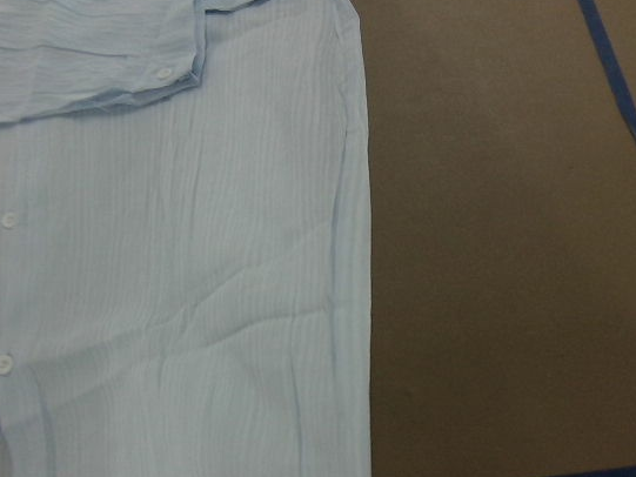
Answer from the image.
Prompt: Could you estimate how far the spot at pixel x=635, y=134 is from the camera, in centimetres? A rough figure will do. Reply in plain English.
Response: The camera is separated from the spot at pixel x=635, y=134 by 34 centimetres.

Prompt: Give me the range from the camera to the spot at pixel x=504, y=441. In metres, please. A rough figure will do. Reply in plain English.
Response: The spot at pixel x=504, y=441 appears at a camera distance of 0.29 metres.

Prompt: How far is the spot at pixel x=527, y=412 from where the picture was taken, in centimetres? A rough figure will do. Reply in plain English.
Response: The camera is separated from the spot at pixel x=527, y=412 by 29 centimetres.

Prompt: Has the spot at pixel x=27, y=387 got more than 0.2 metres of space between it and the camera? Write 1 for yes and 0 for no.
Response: 1

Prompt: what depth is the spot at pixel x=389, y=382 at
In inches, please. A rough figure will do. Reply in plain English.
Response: The spot at pixel x=389, y=382 appears at a camera distance of 12 inches.

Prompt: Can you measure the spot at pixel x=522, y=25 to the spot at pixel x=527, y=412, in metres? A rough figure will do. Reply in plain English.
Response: The distance separating the spot at pixel x=522, y=25 and the spot at pixel x=527, y=412 is roughly 0.26 metres.

